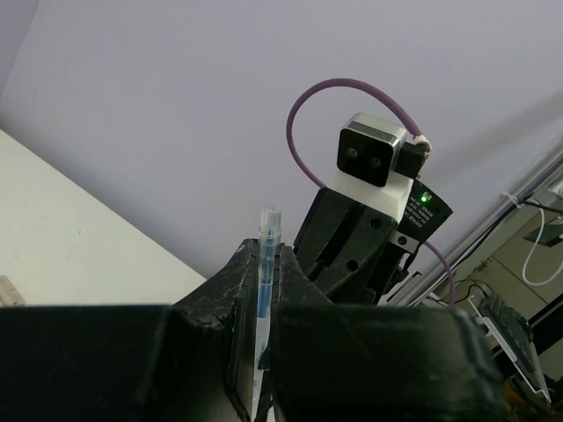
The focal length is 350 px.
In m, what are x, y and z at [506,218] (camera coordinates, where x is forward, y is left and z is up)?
(0.698, -0.459, -0.009)

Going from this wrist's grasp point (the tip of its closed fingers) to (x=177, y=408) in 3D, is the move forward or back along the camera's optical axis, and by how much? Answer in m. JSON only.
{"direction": "back", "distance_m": 0.102}

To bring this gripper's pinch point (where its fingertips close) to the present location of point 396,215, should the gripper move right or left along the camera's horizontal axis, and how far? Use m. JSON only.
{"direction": "right", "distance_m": 0.084}

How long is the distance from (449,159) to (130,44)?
687mm

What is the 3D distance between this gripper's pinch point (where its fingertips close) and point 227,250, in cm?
67.2

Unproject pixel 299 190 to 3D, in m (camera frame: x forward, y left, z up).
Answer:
(0.746, -0.039, 0.051)

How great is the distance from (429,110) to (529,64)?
184mm

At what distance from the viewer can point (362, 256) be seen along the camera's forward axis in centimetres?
22.1

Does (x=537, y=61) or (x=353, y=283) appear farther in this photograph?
(x=537, y=61)

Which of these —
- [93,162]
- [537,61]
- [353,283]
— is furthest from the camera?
[93,162]

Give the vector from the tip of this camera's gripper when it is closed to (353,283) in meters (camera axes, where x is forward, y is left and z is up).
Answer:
(0.075, -0.053, -0.028)

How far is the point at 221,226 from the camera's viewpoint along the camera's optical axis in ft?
2.597

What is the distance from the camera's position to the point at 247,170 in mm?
746

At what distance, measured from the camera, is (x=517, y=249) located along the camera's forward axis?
3257 millimetres

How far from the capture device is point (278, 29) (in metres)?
0.657

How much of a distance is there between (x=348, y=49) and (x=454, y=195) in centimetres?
36.1

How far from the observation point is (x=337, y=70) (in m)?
0.666

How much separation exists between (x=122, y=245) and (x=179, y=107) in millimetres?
307

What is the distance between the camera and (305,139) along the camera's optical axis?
0.712 meters

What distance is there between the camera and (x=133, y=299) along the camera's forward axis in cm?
60.1

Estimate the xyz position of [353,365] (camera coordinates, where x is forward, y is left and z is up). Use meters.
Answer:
(0.030, -0.006, -0.013)

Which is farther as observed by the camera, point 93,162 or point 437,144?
point 93,162

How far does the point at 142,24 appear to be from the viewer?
68.2 cm

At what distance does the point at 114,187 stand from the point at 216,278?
2.573 ft

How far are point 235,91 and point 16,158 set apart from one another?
0.467 meters

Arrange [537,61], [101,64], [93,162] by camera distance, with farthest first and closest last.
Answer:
[93,162] > [101,64] > [537,61]
